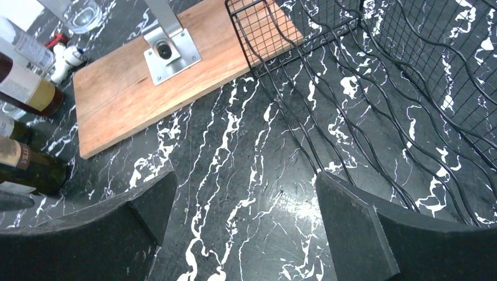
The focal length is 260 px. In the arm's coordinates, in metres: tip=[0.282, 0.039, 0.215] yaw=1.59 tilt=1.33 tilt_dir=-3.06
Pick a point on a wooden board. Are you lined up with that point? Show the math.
Wooden board: pixel (121, 103)
Where the gripper would land if lowered straight down: (286, 224)
Offset right in the image: about -0.289 m
Offset up in the image: about 0.226 m
Image right, in the arm's axes = (cos(yaw), sin(yaw)) = (cos(1.59), sin(1.59)) = (-0.019, 1.000)
Image up, in the arm's axes = (-sin(yaw), cos(yaw)) = (-1.000, -0.019)
Move = offset right * image right + offset up * image up = -0.289 * (-0.019, 1.000) + 0.226 * (-1.000, -0.019) = (-0.221, -0.293) m
Target = tip + move = (0.282, 0.039) + (-0.221, -0.293) = (0.061, -0.254) m
Distance to move = sqrt((-0.221)^2 + (-0.293)^2) = 0.367 m
Lined up (within 0.02 m)? 0.367 >= 0.02, so no
